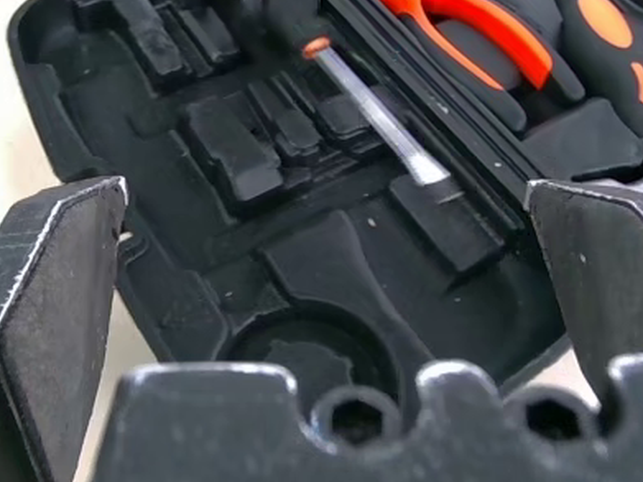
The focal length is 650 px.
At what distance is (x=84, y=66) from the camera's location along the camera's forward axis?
0.280 meters

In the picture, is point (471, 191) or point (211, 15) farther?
point (211, 15)

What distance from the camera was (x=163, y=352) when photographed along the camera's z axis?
8.04 inches

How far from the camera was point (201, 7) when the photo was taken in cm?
29.6

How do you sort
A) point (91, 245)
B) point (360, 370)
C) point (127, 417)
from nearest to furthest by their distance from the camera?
1. point (127, 417)
2. point (91, 245)
3. point (360, 370)

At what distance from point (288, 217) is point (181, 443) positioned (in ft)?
0.667

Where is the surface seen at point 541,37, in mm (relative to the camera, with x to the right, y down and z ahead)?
(99, -91, 289)

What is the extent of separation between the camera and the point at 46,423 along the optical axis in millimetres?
66

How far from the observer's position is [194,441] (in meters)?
0.046

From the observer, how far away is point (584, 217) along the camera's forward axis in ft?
0.286

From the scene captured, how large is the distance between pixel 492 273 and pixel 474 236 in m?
0.015

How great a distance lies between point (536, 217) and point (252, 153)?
16.2cm

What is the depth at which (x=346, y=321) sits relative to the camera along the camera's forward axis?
0.220 metres

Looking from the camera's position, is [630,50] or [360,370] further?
[630,50]

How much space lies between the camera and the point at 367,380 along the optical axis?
214 millimetres

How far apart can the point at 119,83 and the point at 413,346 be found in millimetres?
171

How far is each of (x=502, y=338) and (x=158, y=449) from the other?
197 mm

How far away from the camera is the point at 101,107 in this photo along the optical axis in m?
0.270

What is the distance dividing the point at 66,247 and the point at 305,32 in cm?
22.7

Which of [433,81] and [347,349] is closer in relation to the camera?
[347,349]

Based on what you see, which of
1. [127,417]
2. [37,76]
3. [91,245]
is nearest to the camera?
[127,417]

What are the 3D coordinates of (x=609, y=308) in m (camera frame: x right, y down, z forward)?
(0.035, 0.008, 0.083)

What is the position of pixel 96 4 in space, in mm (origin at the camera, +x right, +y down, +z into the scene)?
(-104, -109, 286)
